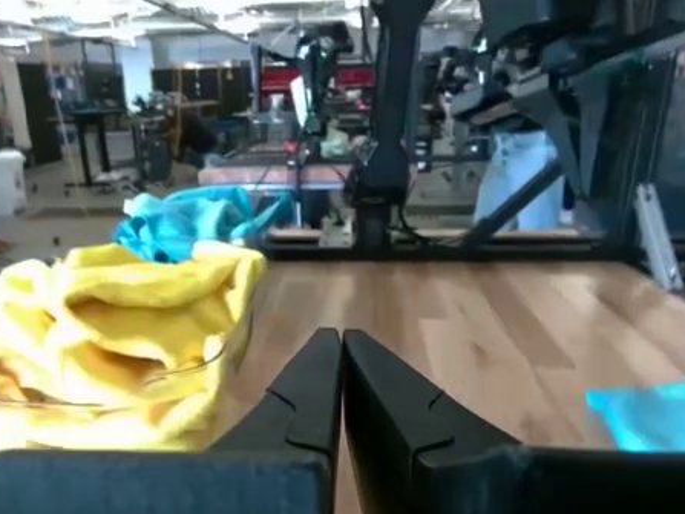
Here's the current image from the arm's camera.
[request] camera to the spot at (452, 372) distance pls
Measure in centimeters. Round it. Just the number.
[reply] 46
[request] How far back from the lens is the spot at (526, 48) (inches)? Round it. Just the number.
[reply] 13
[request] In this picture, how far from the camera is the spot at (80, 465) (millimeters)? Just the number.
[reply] 33
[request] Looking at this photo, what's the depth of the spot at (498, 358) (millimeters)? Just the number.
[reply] 487
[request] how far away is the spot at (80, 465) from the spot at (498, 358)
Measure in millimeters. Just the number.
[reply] 491
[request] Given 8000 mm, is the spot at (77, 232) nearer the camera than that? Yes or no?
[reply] Yes.
